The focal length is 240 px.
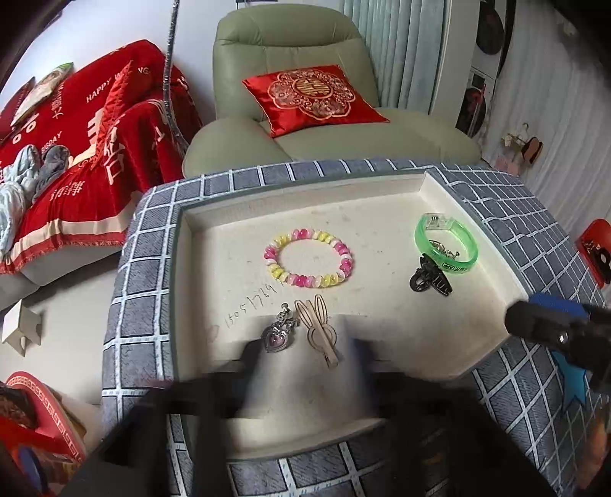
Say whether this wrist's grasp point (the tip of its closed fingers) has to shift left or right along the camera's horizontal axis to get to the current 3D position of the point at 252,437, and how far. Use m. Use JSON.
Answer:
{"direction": "left", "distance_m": 0.034}

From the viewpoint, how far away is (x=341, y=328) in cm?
16.3

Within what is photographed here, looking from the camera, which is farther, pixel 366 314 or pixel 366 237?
pixel 366 237

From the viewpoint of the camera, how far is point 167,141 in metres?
0.514

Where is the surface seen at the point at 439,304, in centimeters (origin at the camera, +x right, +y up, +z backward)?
(11.1, -3.6, -17.5)

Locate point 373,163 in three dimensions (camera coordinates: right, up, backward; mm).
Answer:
(97, 147, -320)

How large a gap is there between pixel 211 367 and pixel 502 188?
1.762 feet

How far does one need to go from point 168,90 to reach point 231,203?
55.2 cm

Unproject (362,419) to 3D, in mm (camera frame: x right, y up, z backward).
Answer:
(35, -100, -124)

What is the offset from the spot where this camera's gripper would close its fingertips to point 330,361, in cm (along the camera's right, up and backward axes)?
(1.5, -3.1, -1.6)

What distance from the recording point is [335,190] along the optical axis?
0.792 feet

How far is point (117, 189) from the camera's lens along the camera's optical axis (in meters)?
0.484

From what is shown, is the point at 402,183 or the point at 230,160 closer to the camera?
the point at 402,183

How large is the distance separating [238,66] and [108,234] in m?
0.822

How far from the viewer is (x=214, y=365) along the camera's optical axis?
0.143 meters

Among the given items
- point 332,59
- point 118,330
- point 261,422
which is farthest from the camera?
point 332,59

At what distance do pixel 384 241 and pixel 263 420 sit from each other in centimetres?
18.2

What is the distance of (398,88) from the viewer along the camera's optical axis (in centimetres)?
87.8

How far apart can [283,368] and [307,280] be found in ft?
0.226

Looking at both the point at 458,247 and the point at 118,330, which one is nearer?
the point at 118,330

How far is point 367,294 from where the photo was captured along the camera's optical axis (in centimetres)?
18.1

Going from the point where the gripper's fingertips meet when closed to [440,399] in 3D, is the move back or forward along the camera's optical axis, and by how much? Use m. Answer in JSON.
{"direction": "back", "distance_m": 0.070}

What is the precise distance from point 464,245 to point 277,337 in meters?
0.218

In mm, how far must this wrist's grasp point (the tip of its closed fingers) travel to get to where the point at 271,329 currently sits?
38

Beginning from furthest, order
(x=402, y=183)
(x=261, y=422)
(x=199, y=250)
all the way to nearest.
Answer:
(x=402, y=183), (x=199, y=250), (x=261, y=422)

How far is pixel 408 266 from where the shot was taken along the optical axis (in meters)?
0.199

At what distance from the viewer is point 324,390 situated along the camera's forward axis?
0.136 metres
